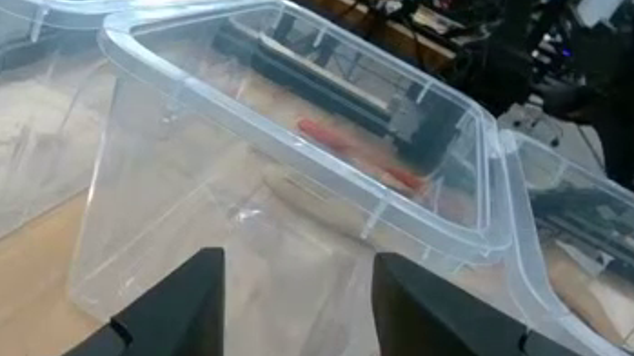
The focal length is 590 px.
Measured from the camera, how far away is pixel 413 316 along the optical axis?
0.288 feet

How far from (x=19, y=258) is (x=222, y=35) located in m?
0.178

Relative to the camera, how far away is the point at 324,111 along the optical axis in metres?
0.458

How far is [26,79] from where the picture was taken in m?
0.253

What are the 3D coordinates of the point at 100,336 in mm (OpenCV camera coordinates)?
(-26, 19, 69)

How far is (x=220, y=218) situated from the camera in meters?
0.238

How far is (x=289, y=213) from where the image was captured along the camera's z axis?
224 mm

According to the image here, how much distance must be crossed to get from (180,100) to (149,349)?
0.503 ft

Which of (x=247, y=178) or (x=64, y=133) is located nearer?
(x=247, y=178)

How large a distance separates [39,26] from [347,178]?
0.139m

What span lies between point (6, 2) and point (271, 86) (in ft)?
0.835

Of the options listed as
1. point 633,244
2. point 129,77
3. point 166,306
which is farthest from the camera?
point 633,244

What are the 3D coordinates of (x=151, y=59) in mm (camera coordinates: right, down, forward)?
(-61, -44, 211)

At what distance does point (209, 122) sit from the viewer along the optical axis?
210 millimetres

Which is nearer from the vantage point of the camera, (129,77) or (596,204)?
(129,77)

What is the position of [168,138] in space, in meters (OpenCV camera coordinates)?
(-0.059, -0.015, 0.227)

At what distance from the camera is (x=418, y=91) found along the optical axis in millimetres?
438

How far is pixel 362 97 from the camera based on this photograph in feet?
1.454

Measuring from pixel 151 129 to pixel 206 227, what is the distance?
47mm

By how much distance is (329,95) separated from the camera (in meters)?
0.448

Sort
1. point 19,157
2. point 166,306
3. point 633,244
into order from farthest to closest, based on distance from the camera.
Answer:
point 633,244, point 19,157, point 166,306

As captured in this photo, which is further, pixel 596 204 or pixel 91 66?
pixel 596 204

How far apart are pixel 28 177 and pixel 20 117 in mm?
42
